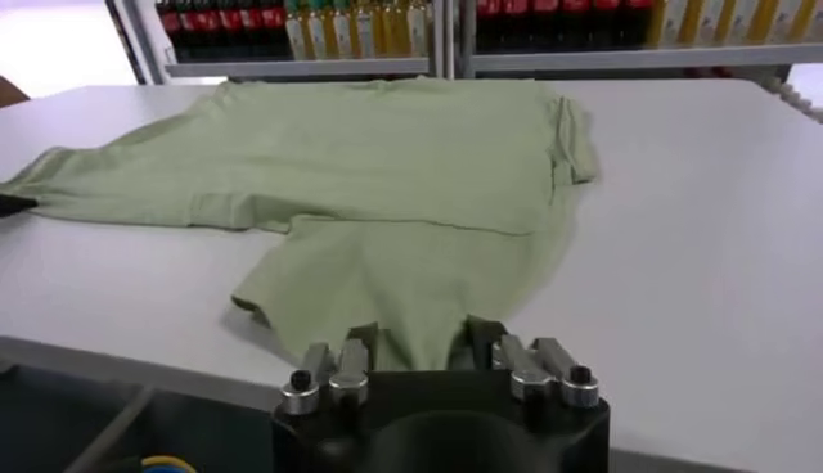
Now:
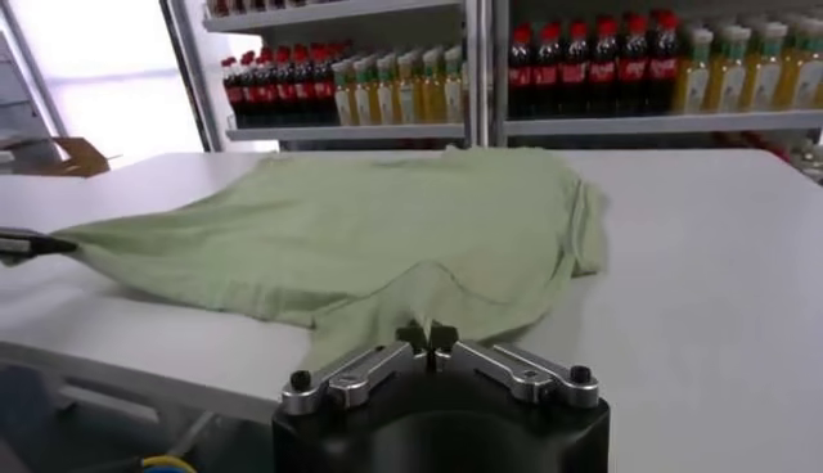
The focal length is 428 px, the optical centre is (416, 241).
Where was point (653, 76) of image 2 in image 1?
[629, 4]
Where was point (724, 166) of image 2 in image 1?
[704, 97]
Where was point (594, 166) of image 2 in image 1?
[568, 97]
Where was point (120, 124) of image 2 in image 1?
[43, 58]
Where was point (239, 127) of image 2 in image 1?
[180, 62]
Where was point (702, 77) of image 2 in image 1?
[680, 7]
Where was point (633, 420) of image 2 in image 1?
[613, 375]
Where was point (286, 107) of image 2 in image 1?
[231, 38]
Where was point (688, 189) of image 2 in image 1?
[667, 121]
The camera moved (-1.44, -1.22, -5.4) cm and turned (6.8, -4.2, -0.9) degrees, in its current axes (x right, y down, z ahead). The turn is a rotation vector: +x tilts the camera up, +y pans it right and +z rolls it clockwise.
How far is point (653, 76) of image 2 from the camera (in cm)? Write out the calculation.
Match in image 1: (629, 4)
Lens distortion: small
Corrected for the turn = (629, 4) rotated by (-6.8, 4.2, 0.9) degrees = (659, 62)
Parallax in y = 62 - 76 = -14 px
Pixels from centre = 62 - 241 = -179 px
Depth = (focal length * move down - pixels from centre * move ahead) / parallax = (428 * (-1.22) - (-179) * (-5.4)) / (-14) = (-522.16 - 966.6) / (-14) = -1488.76 / (-14) = 106.3 cm
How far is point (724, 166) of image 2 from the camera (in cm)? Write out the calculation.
Match in image 1: (704, 97)
Lens distortion: small
Corrected for the turn = (704, 97) rotated by (-6.8, 4.2, 0.9) degrees = (743, 150)
Parallax in x = 743 - 724 = 19 px
Pixels from centre = 743 - 416 = 327 px
Depth = (focal length * move right - pixels from centre * move ahead) / parallax = (428 * (-1.44) - 327 * (-5.4)) / 19 = (-616.32 - (-1765.8)) / 19 = 1149.48 / 19 = 60.5 cm
